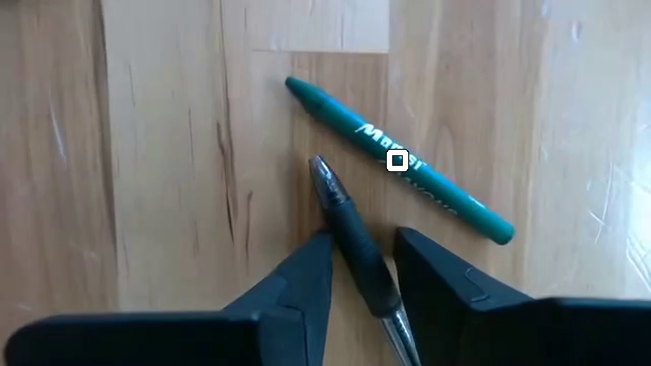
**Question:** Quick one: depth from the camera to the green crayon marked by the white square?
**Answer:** The depth is 91 millimeters.

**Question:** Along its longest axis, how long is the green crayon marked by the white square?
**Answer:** About 78 millimeters.

